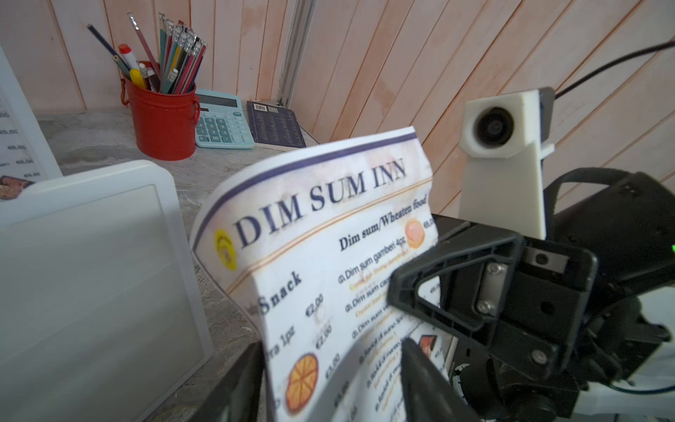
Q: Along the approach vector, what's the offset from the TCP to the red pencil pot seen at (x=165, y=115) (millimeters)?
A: 330 mm
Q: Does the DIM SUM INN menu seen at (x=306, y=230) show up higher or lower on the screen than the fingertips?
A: Higher
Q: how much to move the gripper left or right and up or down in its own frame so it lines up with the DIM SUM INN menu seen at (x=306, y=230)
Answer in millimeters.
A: 9 mm left, 47 mm up
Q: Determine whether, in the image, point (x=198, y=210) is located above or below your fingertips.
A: Above
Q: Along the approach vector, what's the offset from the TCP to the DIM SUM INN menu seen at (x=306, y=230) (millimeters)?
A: 8 mm
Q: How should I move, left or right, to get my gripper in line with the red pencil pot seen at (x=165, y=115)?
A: Left
